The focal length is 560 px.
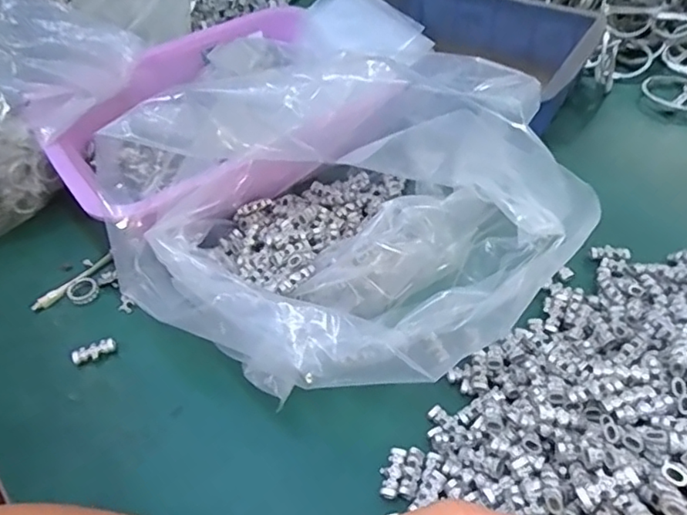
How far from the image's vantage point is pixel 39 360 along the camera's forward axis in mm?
415

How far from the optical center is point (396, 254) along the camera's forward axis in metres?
0.40

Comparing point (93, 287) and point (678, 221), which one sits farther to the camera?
point (678, 221)

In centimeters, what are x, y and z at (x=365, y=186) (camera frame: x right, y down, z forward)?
(2.1, -6.6, 51.8)

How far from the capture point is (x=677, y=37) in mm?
626

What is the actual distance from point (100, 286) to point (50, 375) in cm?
8.2

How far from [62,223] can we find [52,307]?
0.319ft

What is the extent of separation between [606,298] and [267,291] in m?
0.25

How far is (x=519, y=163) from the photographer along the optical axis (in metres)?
0.39

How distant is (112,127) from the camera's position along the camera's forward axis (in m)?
0.36

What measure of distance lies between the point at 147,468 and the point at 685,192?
0.53m

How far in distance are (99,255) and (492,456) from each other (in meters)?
0.35

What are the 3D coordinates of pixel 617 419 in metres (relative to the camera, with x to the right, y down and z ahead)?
(0.153, 0.091, 0.314)

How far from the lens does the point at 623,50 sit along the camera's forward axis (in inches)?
24.97

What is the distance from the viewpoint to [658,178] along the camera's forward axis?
551mm

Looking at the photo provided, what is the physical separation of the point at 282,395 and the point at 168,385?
0.10m

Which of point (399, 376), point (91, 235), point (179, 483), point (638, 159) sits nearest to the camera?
point (399, 376)

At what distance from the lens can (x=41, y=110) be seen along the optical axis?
0.46 m

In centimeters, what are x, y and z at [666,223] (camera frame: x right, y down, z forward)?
(30.1, -3.1, 52.5)

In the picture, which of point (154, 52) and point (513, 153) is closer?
point (513, 153)

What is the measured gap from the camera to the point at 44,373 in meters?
0.41

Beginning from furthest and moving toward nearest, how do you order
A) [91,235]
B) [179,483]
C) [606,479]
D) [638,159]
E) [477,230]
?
[638,159] → [91,235] → [477,230] → [179,483] → [606,479]

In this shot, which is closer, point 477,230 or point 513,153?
point 513,153
